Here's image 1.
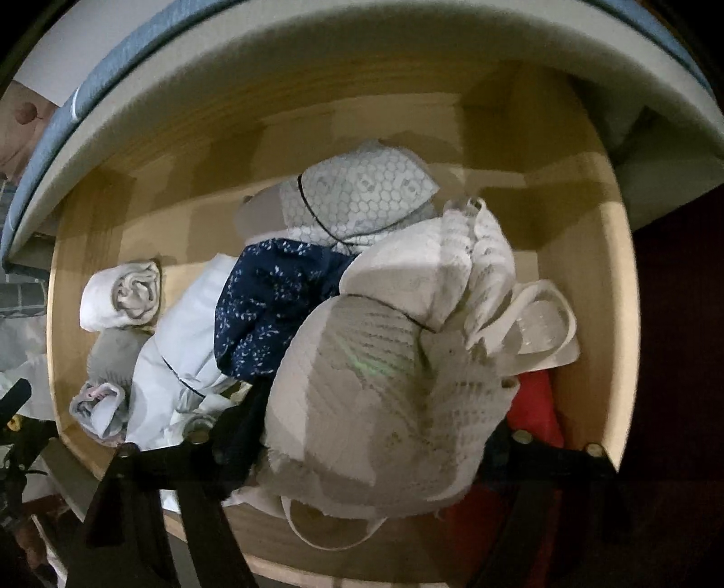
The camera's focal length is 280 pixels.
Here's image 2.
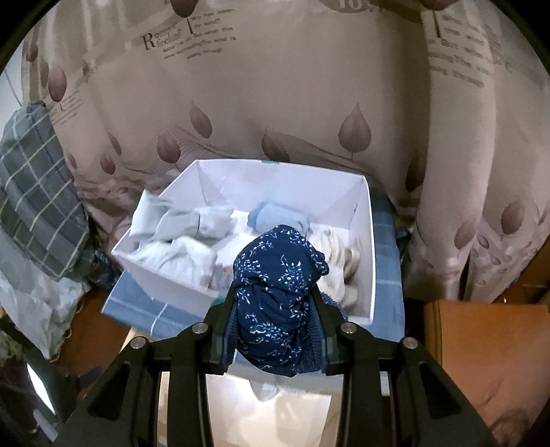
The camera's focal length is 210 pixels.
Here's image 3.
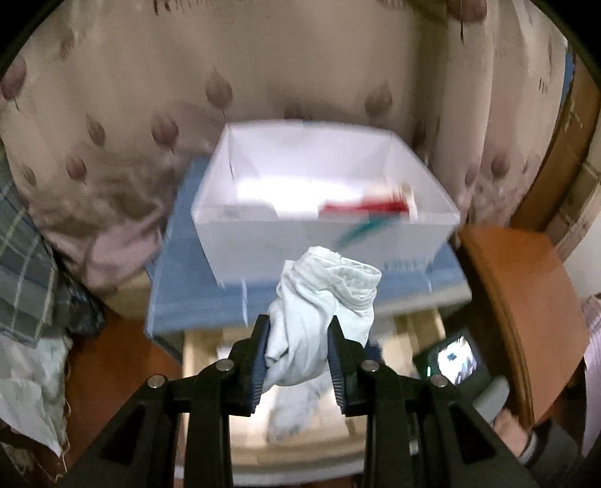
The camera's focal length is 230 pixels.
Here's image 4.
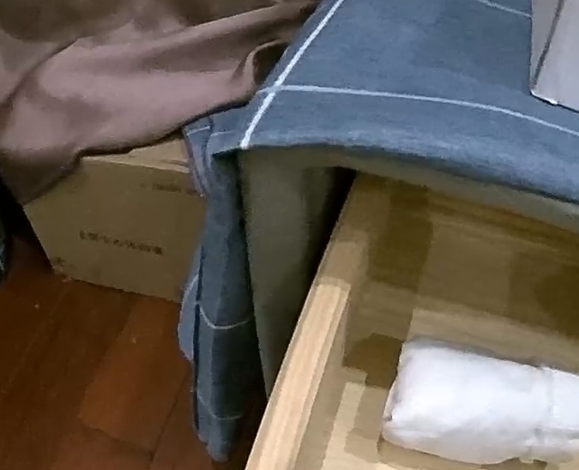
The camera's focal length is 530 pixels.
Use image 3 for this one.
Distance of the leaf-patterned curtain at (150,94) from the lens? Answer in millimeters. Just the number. 280
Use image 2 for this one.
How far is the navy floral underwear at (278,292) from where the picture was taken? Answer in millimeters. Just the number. 92
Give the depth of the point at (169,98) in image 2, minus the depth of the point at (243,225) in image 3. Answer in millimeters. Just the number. 123
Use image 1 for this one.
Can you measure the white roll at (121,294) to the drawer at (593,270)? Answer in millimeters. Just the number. 283
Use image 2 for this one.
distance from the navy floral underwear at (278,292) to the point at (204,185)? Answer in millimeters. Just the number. 341
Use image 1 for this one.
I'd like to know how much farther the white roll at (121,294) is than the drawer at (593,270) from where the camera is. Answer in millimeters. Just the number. 60
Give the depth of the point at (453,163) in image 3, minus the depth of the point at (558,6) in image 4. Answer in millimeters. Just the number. 186
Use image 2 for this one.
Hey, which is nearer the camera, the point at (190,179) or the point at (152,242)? point at (152,242)
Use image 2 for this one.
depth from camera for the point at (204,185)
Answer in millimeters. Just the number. 383
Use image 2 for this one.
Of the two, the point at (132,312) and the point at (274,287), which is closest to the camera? point at (274,287)
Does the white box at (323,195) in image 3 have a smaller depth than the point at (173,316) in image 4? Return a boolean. True
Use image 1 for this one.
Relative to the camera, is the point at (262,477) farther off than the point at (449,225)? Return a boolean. False
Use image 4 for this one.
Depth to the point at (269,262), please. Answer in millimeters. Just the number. 225
